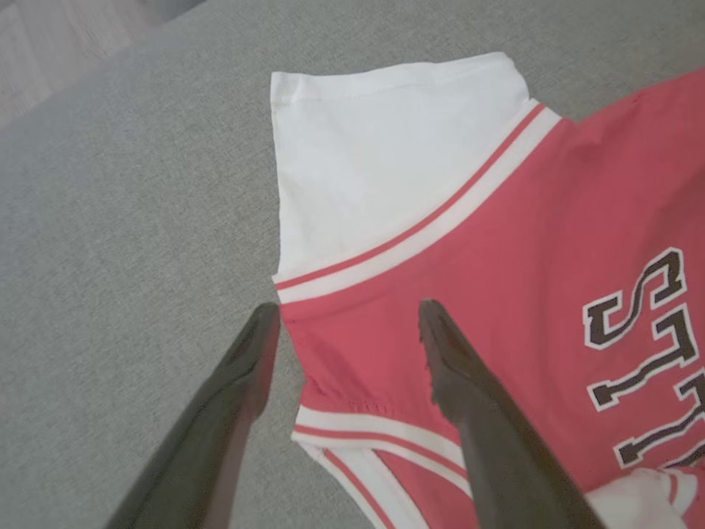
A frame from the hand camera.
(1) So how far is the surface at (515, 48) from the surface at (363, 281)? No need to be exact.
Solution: 16 cm
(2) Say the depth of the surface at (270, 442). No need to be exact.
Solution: 17 cm
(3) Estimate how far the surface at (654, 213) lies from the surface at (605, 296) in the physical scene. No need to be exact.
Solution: 5 cm
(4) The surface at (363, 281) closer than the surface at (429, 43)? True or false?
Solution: True
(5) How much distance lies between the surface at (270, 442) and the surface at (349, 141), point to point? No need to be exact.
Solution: 16 cm
